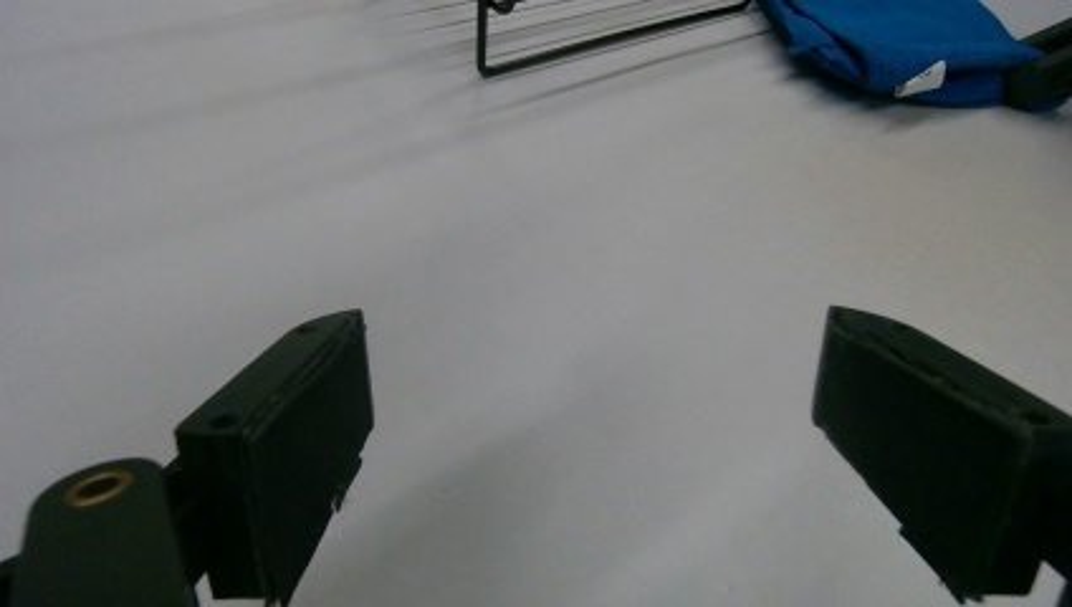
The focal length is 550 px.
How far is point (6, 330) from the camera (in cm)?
15.1
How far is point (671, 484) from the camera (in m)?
0.15
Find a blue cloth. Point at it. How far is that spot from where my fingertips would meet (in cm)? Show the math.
Where the fingertips would meet: pixel (583, 340), depth: about 11.4 cm
Blue cloth: pixel (873, 41), depth: about 28.9 cm
Ahead = object depth - fingertip depth = 28.9 - 11.4 = 17.5 cm
Right of the fingertips: about 16.9 cm
Down from the fingertips: about -14.7 cm
Straight-line distance = sqrt(ahead^2 + right^2 + down^2) = sqrt(17.5^2 + 16.9^2 + (-14.7)^2) = 28.4 cm
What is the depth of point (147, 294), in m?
0.16
